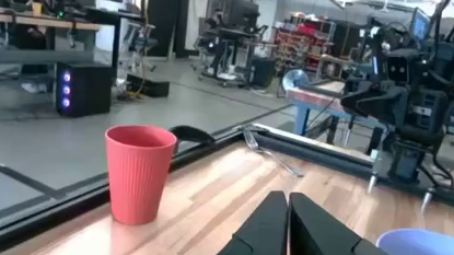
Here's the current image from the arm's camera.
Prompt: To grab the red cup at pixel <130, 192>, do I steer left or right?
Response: I'd say left.

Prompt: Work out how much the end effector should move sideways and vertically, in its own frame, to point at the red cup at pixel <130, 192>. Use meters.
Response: You'd move 0.166 m to the left and 0.136 m down.

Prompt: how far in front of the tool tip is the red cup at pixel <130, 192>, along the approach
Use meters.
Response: 0.283 m along the approach axis.

